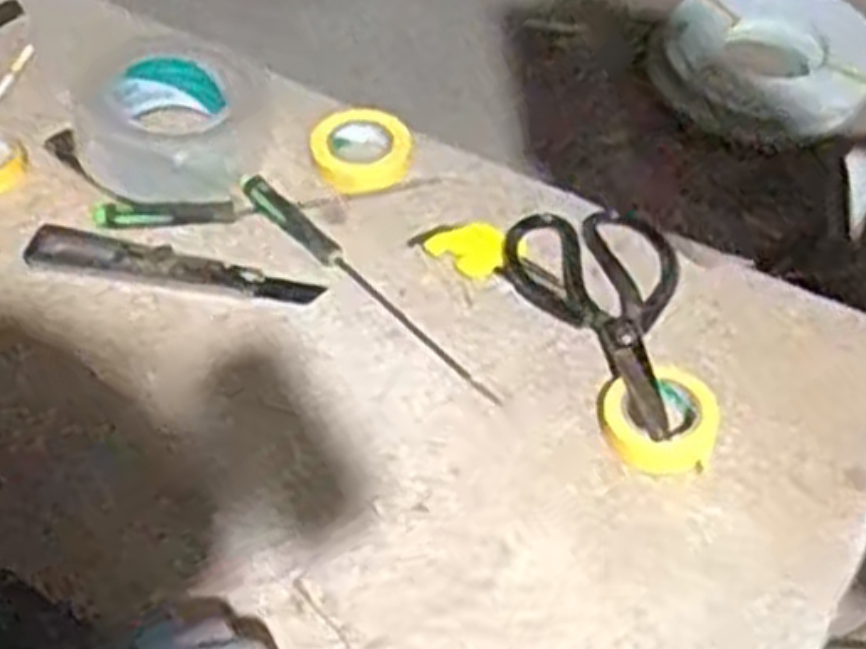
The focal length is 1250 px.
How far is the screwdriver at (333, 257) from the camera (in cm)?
75.7
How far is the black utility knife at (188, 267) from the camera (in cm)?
77.2
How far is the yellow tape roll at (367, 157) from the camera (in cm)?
83.8
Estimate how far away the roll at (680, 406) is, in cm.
69.2
